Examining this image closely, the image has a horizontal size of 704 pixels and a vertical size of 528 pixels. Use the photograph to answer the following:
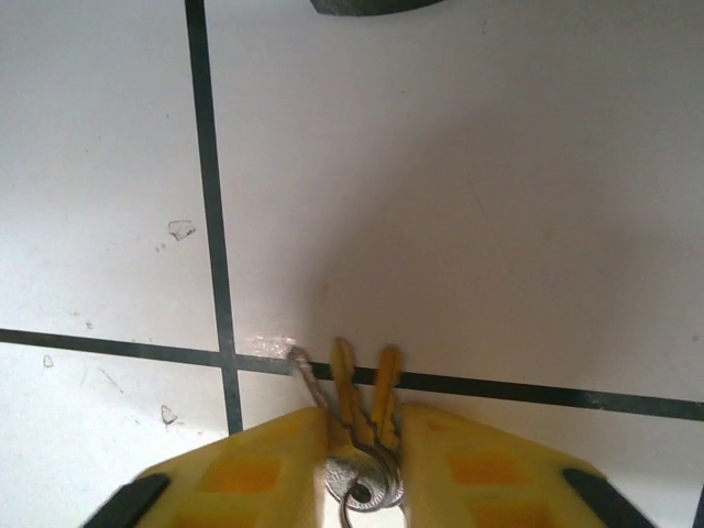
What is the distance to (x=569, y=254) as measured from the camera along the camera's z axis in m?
0.076

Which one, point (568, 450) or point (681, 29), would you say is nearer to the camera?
point (681, 29)

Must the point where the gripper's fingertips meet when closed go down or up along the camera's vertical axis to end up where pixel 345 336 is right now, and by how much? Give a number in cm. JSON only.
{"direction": "up", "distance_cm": 2.1}

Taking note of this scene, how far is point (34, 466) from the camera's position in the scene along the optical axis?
12.3cm

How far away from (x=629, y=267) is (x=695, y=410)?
30 mm

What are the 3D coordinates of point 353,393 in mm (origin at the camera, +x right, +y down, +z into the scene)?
(0, 26, 92)

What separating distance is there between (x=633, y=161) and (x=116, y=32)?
96 millimetres

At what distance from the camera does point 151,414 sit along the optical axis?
108 millimetres

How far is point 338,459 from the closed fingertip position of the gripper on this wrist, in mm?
9

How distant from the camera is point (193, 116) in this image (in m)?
0.084

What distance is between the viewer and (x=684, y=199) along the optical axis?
70 mm

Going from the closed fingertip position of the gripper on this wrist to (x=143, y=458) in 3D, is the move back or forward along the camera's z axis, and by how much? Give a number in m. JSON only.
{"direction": "forward", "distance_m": 0.020}

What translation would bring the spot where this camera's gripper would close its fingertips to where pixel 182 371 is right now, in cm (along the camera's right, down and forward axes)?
(-4.2, -1.0, 0.9)

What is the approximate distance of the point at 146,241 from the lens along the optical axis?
9.4 centimetres

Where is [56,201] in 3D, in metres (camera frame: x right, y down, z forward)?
(-0.066, -0.015, 0.096)

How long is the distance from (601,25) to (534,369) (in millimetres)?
59

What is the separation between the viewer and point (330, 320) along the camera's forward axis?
0.090 meters

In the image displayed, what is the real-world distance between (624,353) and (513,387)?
21 mm

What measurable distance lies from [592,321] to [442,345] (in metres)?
0.027

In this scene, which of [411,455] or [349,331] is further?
[349,331]

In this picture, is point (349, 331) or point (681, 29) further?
point (349, 331)

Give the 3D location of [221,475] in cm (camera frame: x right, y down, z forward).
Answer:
(-2.0, 3.2, 6.7)

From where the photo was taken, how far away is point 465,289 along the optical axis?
0.268ft

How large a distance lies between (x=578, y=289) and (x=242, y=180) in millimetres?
66

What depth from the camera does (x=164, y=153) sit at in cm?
8.7
